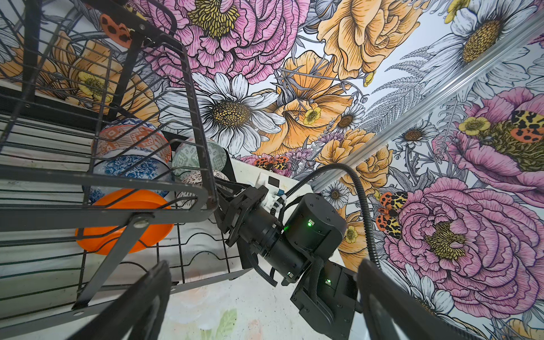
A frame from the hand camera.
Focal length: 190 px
Along the camera's viewing axis, the spot at pixel x=432, y=202 is 62.2 centimetres out.
Out of the spot at pixel x=474, y=325 and the plain orange bowl @ x=154, y=233, closest to the camera is the plain orange bowl @ x=154, y=233.
The depth of the spot at pixel x=288, y=279 is 27.1 centimetres.
The distance from the spot at pixel x=288, y=279 to the plain orange bowl @ x=154, y=233 is 22.0 centimetres.
The nearer to the camera, of the spot at pixel x=104, y=133 and the spot at pixel x=91, y=287, is the spot at pixel x=91, y=287.
